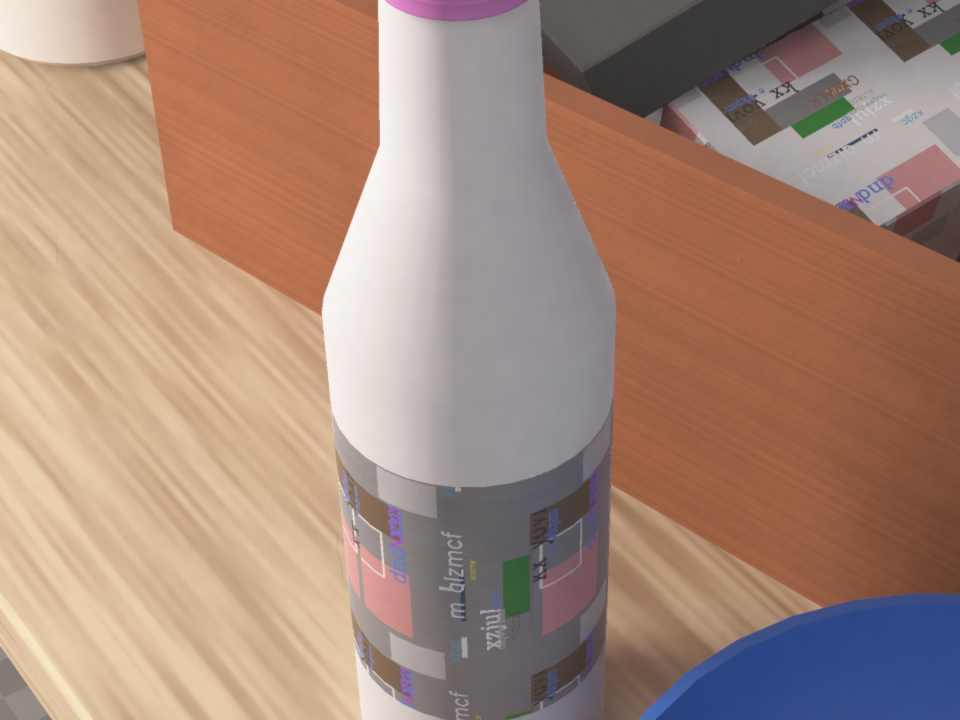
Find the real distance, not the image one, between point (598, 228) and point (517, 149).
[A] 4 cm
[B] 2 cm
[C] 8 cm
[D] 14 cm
[D] 14 cm
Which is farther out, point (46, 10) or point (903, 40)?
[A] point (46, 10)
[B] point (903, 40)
[A] point (46, 10)
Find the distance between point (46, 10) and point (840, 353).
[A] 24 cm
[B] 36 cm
[B] 36 cm
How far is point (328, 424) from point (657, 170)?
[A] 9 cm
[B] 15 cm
[B] 15 cm
